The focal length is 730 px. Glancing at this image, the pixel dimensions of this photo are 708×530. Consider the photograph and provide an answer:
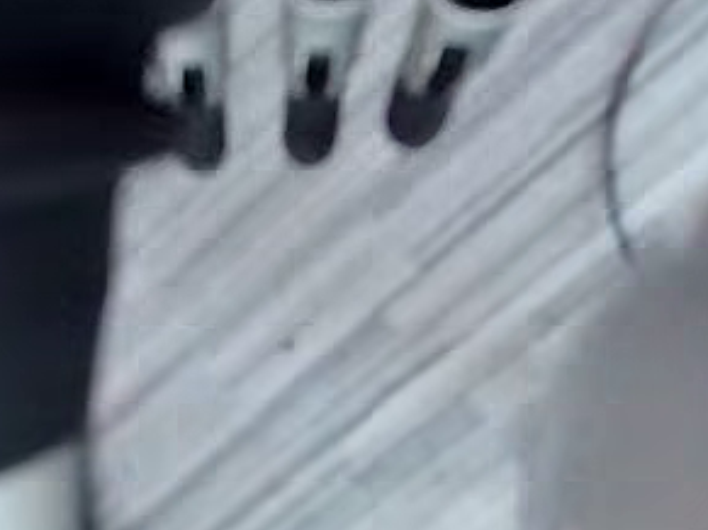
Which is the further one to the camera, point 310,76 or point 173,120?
point 310,76

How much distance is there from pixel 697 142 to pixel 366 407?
0.325 metres

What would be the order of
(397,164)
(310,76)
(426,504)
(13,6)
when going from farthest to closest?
(397,164), (426,504), (310,76), (13,6)

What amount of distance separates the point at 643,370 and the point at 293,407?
21.65 inches

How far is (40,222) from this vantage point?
0.047 metres

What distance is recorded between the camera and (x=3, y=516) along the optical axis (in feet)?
0.226

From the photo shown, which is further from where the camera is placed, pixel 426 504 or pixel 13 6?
pixel 426 504

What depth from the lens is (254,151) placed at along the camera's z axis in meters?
0.735

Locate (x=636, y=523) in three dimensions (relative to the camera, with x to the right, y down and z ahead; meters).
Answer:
(0.038, 0.036, 0.110)

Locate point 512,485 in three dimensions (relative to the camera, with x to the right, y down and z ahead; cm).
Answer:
(11.8, 16.9, 58.9)

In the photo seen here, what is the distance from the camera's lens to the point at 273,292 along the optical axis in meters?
0.687

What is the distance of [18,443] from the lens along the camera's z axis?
65 mm

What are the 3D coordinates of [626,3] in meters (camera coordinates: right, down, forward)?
(0.216, -0.214, 0.679)

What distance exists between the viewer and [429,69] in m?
0.130

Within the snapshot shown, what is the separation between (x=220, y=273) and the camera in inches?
27.80

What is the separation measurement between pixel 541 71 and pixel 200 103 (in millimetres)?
598

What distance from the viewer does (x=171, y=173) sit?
0.755m

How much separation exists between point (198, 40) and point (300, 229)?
1.913ft

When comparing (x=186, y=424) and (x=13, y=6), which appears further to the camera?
(x=186, y=424)

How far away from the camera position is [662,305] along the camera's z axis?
0.126m

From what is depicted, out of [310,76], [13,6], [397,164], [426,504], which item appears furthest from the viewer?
[397,164]

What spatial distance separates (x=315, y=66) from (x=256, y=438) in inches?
21.89
